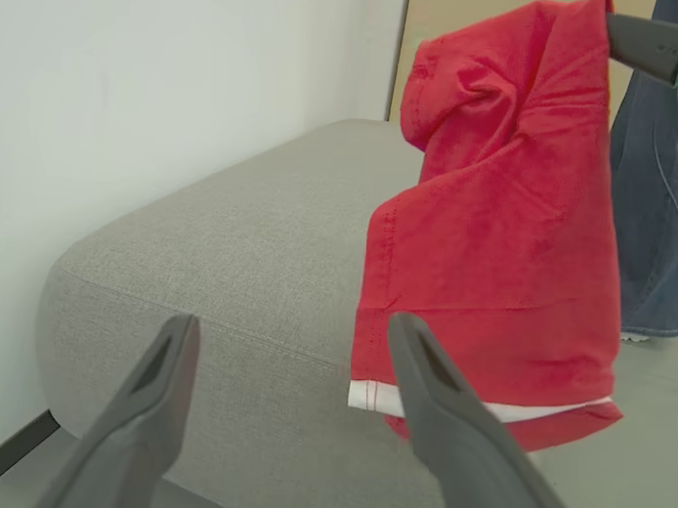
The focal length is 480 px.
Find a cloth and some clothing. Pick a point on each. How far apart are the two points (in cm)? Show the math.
Cloth: at (492, 241), depth: about 25.8 cm
Clothing: at (644, 214), depth: about 90.3 cm
Difference in the image plane: about 56.0 cm
Depth difference = 90.3 - 25.8 = 64.5 cm
Straight-line distance = sqrt(difference in the image plane^2 + depth difference^2) = sqrt(56.0^2 + 64.5^2) = 85.4 cm
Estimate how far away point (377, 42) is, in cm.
142.0
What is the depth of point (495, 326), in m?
0.26
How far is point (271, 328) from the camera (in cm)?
43.6
